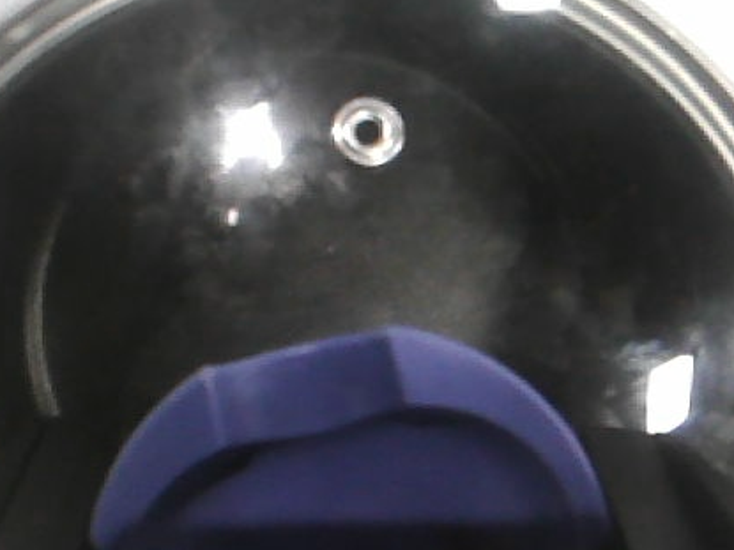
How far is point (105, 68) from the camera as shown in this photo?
0.155m

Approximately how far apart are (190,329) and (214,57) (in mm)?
88

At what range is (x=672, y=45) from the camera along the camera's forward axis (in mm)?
142

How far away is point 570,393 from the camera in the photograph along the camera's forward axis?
23.5 cm

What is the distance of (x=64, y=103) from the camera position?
158 millimetres

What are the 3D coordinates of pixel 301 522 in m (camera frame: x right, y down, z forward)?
(-0.007, 0.027, 0.093)

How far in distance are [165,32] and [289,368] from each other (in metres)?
0.088

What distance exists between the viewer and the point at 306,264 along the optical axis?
24.2 cm

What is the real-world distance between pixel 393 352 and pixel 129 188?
0.156 meters

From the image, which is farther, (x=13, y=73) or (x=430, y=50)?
(x=430, y=50)

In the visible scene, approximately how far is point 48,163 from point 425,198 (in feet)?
0.337

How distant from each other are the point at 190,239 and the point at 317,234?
0.035m

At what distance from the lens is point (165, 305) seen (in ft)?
0.783

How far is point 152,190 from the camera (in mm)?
228

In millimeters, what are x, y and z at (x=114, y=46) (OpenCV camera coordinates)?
(-43, -39, 148)

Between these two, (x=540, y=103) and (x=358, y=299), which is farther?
(x=358, y=299)

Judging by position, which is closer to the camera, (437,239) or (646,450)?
(646,450)

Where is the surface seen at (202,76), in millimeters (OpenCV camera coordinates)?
(-36, -44, 191)

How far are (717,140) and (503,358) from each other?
0.119 meters

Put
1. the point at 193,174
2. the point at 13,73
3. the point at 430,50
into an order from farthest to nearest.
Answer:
1. the point at 193,174
2. the point at 430,50
3. the point at 13,73

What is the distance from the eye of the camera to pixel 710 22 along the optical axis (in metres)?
0.233

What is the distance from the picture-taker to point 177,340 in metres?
0.241

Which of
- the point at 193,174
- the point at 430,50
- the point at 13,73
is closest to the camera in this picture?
the point at 13,73
